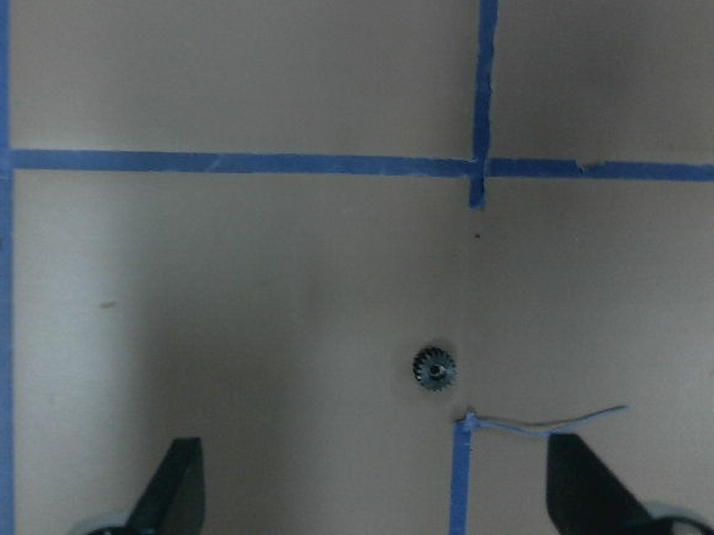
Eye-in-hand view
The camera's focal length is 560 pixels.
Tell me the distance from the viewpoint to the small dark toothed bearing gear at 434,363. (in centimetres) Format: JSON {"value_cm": 30.1}
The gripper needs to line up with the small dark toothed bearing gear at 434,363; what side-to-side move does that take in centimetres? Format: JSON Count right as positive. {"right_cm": 4.3}
